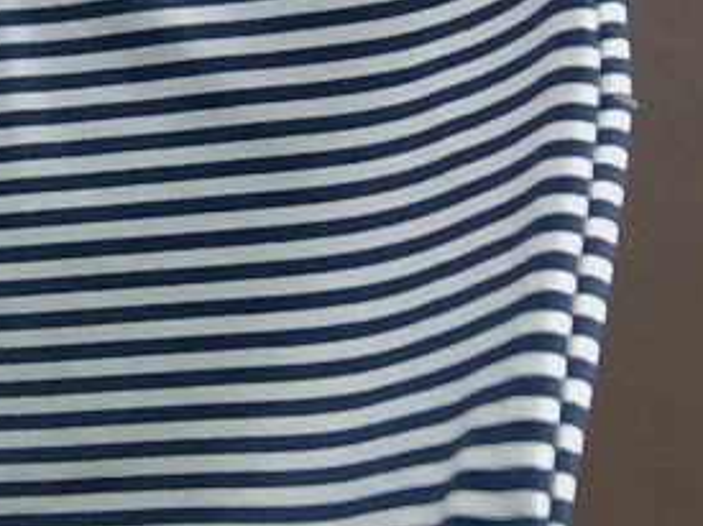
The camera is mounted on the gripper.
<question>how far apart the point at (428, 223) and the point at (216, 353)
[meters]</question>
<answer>0.04 meters</answer>
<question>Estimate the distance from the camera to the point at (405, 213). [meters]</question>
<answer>0.21 meters</answer>
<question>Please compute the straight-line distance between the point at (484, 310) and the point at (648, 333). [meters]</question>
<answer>0.04 meters</answer>
